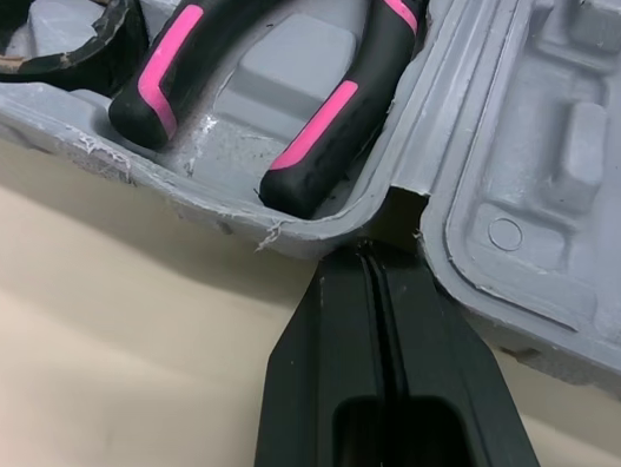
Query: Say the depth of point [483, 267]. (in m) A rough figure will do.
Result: 0.08
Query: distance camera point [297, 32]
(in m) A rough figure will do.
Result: 0.12
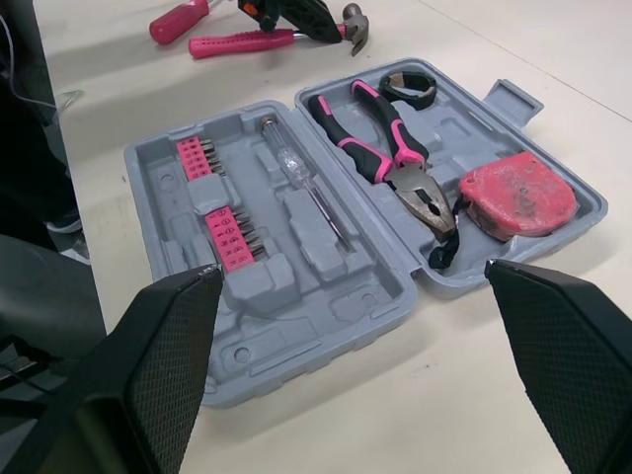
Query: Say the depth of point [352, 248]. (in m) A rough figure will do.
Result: 0.22
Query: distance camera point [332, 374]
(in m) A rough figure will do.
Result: 0.19
